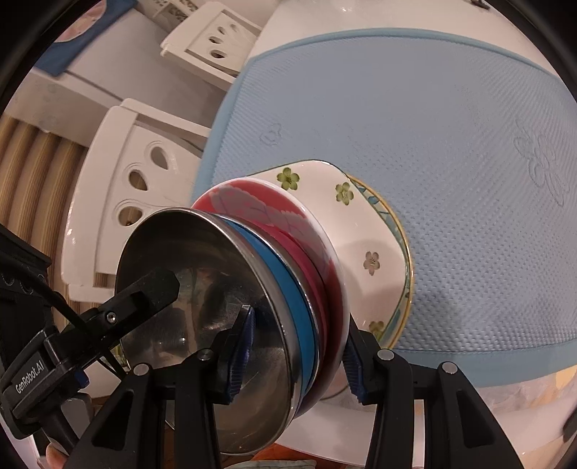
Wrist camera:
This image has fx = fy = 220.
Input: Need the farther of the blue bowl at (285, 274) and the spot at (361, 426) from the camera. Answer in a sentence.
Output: Of the blue bowl at (285, 274) and the spot at (361, 426), the one farther from the camera is the spot at (361, 426).
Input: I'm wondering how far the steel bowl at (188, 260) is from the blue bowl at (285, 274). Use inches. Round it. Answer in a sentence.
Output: As the crow flies, the blue bowl at (285, 274) to the steel bowl at (188, 260) is 2 inches.
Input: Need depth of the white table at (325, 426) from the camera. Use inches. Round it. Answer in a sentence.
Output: The estimated depth of the white table at (325, 426) from the camera is 7 inches.
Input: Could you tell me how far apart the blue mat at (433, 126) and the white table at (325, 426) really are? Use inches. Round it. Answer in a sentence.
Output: The distance of the blue mat at (433, 126) from the white table at (325, 426) is about 13 inches.
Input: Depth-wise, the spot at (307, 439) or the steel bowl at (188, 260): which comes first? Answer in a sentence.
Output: Between the spot at (307, 439) and the steel bowl at (188, 260), the lens is nearest to the steel bowl at (188, 260).
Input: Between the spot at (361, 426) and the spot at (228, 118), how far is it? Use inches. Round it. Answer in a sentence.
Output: The spot at (228, 118) and the spot at (361, 426) are 16 inches apart.
